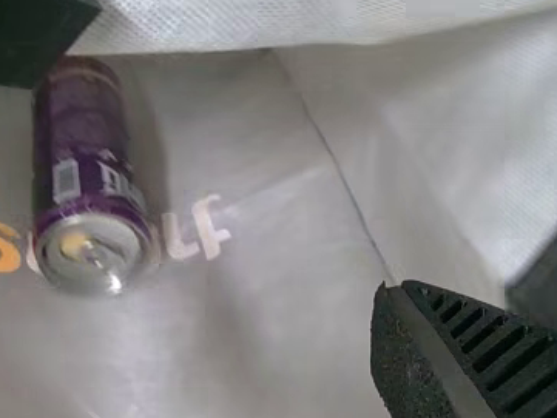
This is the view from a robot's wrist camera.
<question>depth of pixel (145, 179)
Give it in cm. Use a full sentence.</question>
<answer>Along the camera's viewing axis, pixel (145, 179) is 35.1 cm out.</answer>
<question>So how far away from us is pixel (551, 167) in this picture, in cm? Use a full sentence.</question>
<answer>The camera sees pixel (551, 167) at a depth of 13.5 cm.</answer>
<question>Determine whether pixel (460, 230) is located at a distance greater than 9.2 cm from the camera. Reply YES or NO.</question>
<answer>YES</answer>
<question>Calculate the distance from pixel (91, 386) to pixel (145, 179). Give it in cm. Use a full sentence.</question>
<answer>The vector from pixel (91, 386) to pixel (145, 179) has a length of 13.5 cm.</answer>
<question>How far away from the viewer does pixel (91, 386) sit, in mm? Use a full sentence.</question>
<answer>Relative to the camera, pixel (91, 386) sits at a depth of 254 mm.</answer>
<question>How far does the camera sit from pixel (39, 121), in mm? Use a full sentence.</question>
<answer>Pixel (39, 121) appears at a camera distance of 344 mm.</answer>
